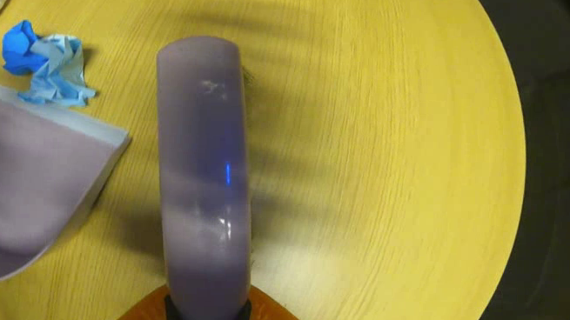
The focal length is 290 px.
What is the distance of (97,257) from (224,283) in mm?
121

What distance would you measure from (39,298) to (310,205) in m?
0.233

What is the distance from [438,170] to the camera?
20.9cm

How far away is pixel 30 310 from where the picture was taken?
0.413 ft

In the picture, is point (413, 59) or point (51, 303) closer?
point (51, 303)

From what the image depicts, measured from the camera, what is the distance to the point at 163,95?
0.322 feet

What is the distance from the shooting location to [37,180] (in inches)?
5.69

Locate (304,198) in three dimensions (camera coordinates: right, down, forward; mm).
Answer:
(13, 29, 185)

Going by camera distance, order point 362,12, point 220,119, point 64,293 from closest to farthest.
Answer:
point 220,119 → point 64,293 → point 362,12

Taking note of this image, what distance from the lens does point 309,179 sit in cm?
18.7

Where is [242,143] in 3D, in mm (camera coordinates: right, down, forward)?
(-16, -7, 106)

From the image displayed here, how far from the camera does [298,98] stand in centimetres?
19.4

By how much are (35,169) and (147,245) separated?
0.113 meters

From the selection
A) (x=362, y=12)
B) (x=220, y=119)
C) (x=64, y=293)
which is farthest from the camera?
(x=362, y=12)

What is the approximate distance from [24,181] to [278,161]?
19.5 centimetres

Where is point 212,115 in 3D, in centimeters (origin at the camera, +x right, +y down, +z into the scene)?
(-2.6, -1.9, 9.8)

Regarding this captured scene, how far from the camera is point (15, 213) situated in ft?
0.442

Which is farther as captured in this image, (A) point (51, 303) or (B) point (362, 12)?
(B) point (362, 12)

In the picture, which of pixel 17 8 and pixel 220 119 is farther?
pixel 17 8

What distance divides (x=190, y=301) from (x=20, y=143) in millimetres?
195

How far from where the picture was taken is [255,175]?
179 mm

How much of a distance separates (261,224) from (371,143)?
0.335 ft

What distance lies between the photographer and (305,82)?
0.197 m
